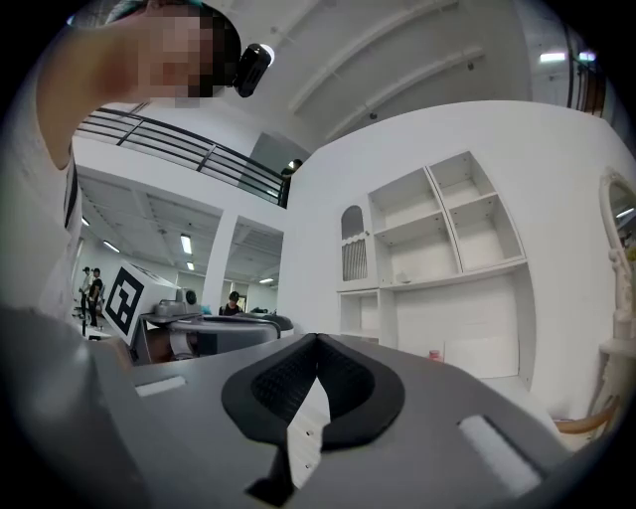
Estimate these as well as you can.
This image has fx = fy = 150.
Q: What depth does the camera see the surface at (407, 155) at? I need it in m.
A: 1.048
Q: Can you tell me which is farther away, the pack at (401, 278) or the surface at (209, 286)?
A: surface at (209, 286)
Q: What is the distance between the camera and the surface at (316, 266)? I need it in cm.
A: 158.9
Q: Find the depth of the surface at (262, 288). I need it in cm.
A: 616.9
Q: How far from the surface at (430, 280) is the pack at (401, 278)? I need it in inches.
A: 5.3
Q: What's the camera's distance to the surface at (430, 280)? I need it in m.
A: 0.578
